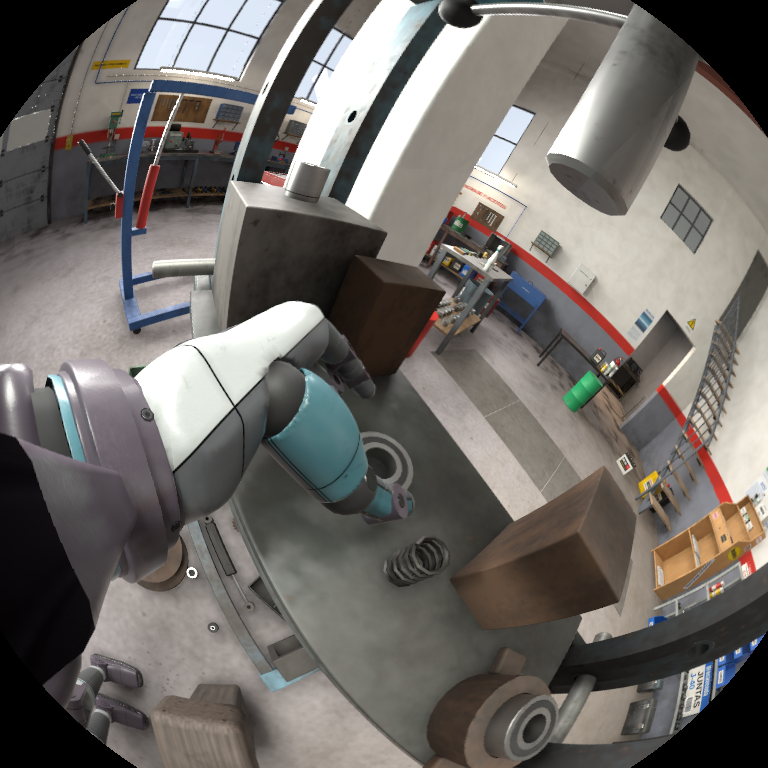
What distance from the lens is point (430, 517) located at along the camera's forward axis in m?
0.251

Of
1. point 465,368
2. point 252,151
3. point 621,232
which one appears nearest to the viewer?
point 252,151

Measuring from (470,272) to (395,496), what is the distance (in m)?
3.484

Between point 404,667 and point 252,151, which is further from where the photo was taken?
point 252,151

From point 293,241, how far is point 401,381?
23.3 centimetres

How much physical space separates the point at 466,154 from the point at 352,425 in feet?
3.218

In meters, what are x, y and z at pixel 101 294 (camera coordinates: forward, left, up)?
(1.235, 2.190, 0.694)

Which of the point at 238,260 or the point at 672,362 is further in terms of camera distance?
the point at 672,362

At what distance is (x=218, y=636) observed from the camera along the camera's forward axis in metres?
0.555

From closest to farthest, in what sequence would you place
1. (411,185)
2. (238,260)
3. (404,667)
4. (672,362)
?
(404,667) → (238,260) → (411,185) → (672,362)

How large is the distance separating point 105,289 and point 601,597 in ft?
9.126

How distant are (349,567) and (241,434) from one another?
0.175 m

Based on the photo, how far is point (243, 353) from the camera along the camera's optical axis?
0.271ft

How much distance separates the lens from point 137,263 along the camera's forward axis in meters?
1.634

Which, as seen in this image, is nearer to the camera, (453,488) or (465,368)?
(453,488)

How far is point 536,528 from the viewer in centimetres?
18.7

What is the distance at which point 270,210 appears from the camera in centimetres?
19.0

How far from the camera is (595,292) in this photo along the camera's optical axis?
3.791 m

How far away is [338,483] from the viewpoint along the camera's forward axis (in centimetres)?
10.8

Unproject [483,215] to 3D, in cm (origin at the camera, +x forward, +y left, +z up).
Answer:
(445.3, -195.2, 330.6)

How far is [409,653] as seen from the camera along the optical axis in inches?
5.67

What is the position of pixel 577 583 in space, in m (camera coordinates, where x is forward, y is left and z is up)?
(0.115, -0.127, -0.131)

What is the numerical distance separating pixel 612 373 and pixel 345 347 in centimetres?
457.9
